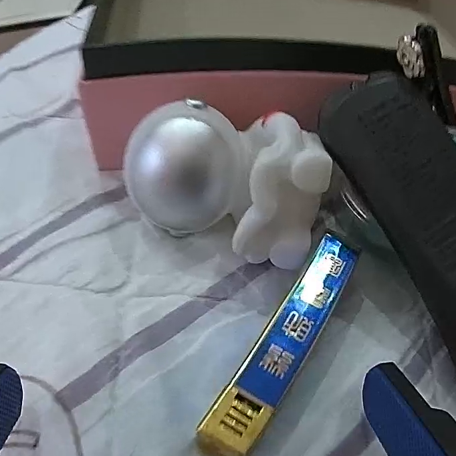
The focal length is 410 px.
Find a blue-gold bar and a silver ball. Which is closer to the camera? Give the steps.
Blue-gold bar: at (233, 424), depth ≈ 10.0 cm
Silver ball: at (182, 156), depth ≈ 13.0 cm
Depths: 10.0 < 13.0
Closer to the camera: blue-gold bar
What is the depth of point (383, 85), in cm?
12.9
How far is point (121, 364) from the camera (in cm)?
12.6
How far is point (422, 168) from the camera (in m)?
0.120
